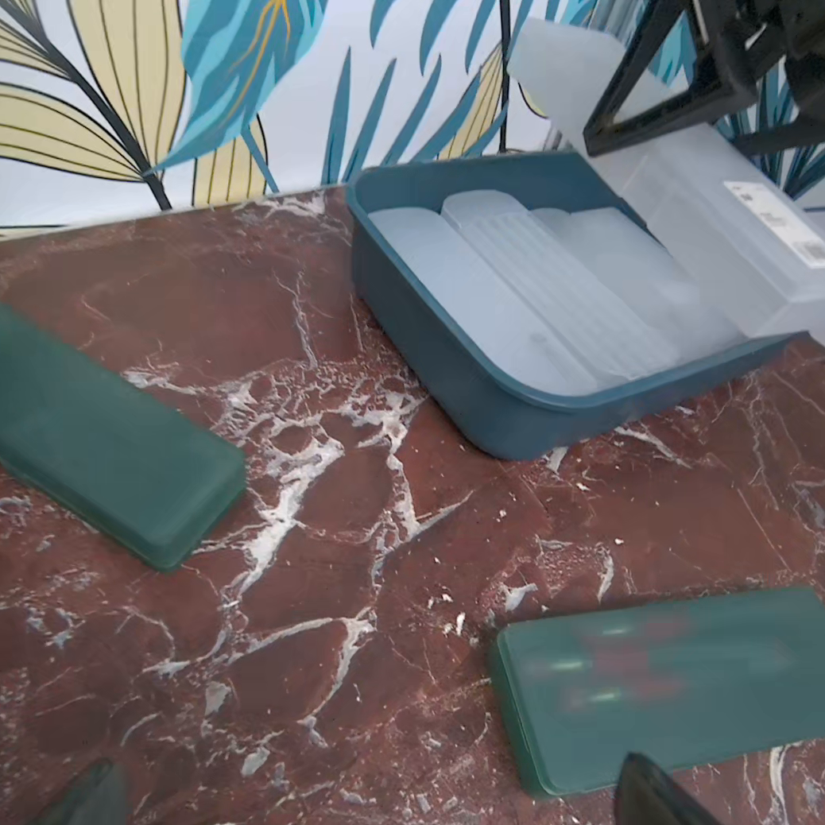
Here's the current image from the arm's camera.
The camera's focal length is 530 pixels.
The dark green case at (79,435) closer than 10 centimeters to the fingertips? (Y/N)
N

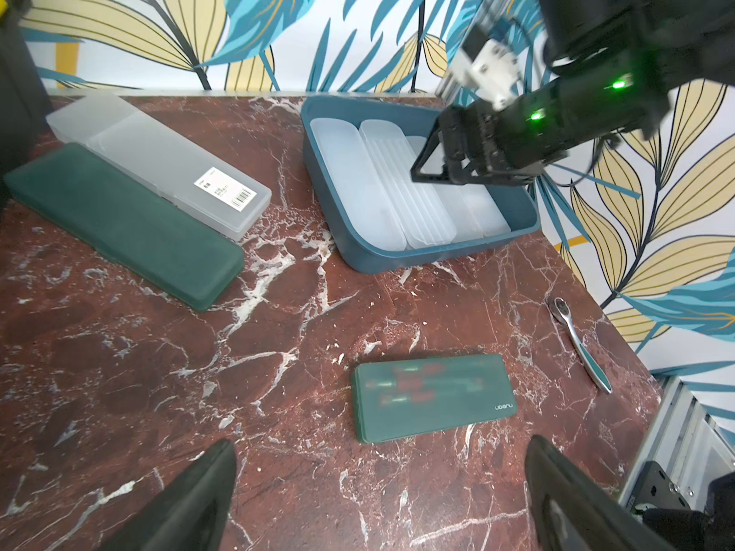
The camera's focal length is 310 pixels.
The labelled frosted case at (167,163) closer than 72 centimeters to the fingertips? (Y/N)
Y

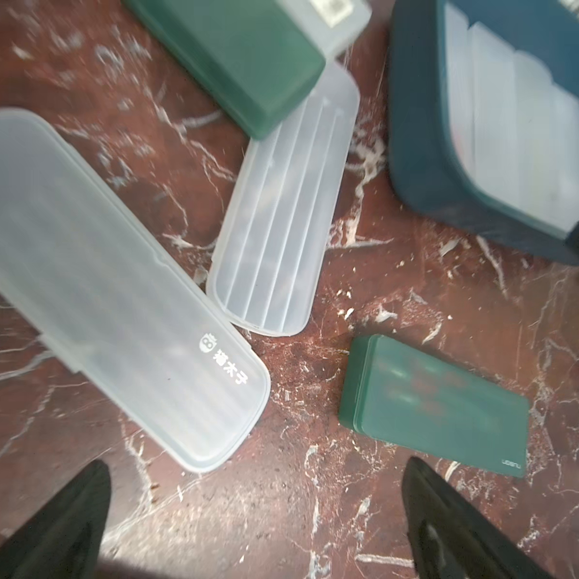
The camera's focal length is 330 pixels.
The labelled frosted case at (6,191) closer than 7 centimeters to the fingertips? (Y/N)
N

